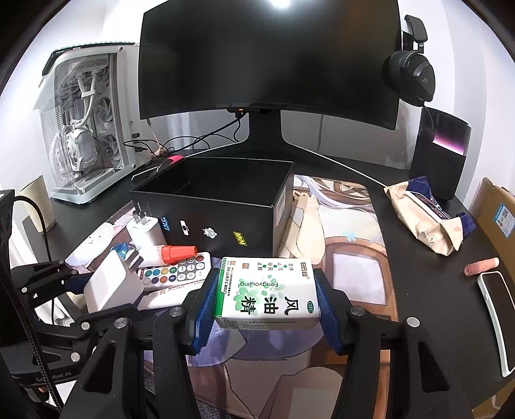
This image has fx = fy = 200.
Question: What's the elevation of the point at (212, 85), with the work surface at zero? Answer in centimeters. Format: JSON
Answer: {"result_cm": 19.0}

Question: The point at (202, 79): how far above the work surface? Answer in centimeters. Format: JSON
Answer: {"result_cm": 20.8}

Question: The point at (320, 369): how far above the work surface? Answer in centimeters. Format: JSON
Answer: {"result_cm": 0.0}

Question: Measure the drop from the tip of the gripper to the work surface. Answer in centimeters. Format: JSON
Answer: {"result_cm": 4.6}

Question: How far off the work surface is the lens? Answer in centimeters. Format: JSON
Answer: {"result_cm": 15.2}

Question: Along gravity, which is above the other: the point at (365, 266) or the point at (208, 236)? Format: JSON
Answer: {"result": "point at (208, 236)"}

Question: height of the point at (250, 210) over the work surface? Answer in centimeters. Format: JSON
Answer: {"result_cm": 6.5}

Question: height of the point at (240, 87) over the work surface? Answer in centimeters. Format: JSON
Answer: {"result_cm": 17.8}

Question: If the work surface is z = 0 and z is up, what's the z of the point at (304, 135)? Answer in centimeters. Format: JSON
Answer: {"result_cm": 4.7}

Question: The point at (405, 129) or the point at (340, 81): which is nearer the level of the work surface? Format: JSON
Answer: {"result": "point at (405, 129)"}

